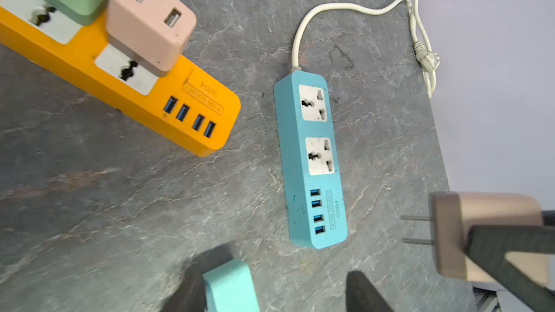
Interpolating halfway from the socket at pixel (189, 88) toward the blue power strip, is the new point to the right or left of where you started?
Answer:
Right
Asked which side of the socket the blue power strip is on, which answer would be a lie, left or right?
Answer:
Left
Discarding the one that sits lower in the picture, which of the socket or the blue power strip is kept?
Answer:
The socket
Cropping slivers off the image's upper edge, which object is lost sooner, the socket or the blue power strip?
Answer:
The socket
